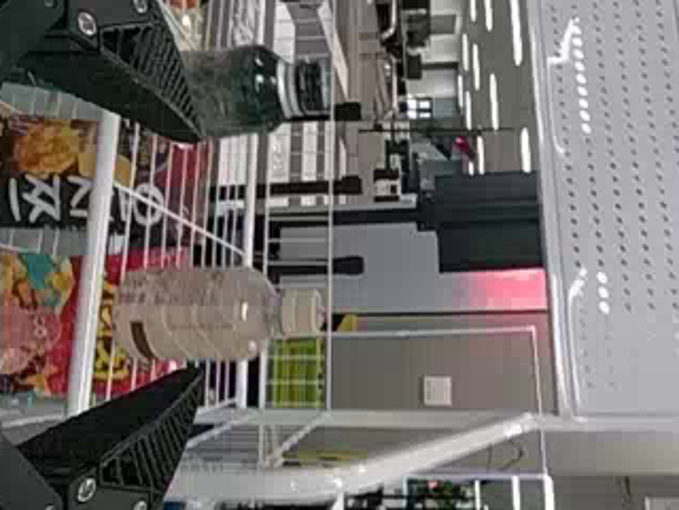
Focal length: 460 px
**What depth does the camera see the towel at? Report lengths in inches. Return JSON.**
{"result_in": null}

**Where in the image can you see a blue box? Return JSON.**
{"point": null}

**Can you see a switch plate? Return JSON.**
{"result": true}

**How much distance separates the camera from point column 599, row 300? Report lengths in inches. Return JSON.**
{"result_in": 18.6}

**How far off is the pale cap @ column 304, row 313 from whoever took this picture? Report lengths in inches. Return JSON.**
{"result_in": 11.9}

